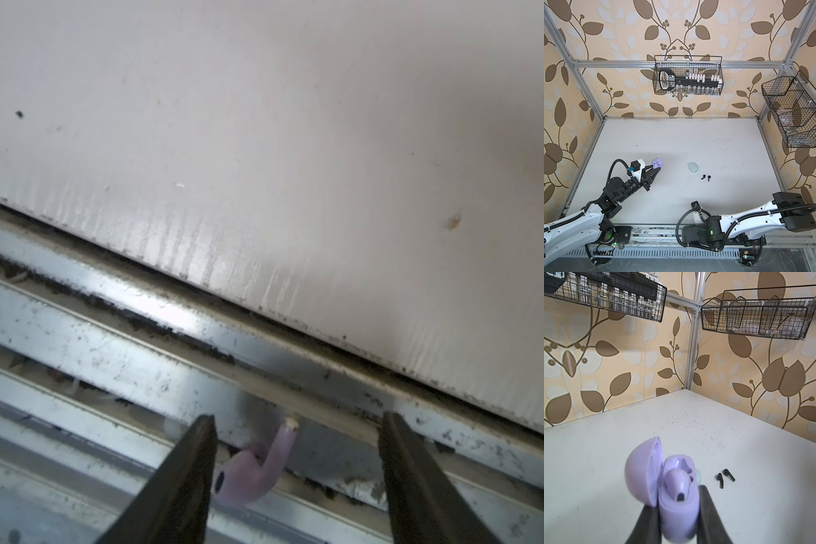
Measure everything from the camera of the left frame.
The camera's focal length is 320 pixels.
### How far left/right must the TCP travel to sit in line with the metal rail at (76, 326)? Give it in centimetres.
7.6 centimetres left.

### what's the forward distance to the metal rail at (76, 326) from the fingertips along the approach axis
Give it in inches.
~1.1 inches.

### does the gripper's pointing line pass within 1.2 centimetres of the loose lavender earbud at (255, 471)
No.

